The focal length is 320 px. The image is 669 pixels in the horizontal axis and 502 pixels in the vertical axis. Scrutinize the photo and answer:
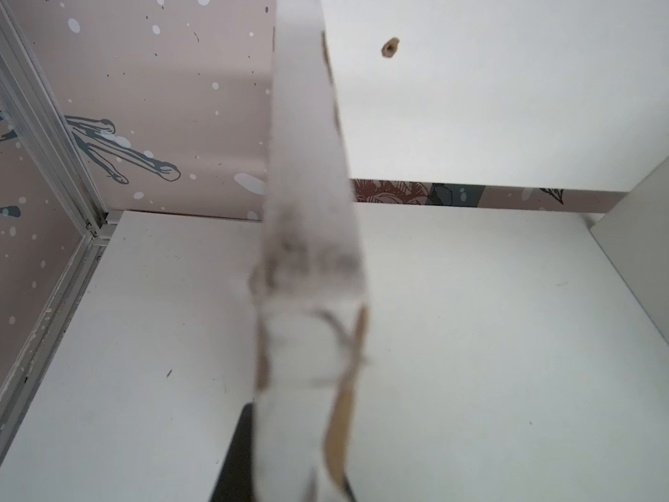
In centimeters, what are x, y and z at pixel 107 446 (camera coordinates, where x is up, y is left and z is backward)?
(-18.7, 23.2, -29.9)

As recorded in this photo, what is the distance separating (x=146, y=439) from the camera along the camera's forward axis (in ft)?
1.013

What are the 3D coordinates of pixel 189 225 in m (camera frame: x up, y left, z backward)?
(0.037, 0.228, -0.468)

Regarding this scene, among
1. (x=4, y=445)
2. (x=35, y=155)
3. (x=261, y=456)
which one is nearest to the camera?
(x=261, y=456)

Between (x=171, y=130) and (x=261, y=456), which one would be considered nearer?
(x=261, y=456)

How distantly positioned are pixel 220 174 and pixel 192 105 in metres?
0.102

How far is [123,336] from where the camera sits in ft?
1.178

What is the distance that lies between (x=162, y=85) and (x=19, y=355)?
377mm

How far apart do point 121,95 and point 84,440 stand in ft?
1.224

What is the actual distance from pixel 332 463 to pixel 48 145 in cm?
51.1

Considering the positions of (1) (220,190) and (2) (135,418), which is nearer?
(2) (135,418)

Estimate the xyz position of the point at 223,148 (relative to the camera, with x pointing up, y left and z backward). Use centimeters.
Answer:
(13.6, 15.8, -42.9)

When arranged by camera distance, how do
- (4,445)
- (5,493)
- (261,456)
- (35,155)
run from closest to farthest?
1. (261,456)
2. (5,493)
3. (4,445)
4. (35,155)

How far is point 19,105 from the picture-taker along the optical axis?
0.322 m

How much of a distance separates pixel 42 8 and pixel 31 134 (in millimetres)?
139

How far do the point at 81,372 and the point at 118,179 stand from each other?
0.266m

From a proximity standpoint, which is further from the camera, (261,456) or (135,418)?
(135,418)

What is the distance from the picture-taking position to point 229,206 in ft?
1.647

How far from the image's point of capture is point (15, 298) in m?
0.351

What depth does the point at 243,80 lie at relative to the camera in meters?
0.369

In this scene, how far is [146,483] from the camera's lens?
291mm

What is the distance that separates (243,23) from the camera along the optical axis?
32.8cm

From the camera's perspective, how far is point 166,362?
35.3 centimetres
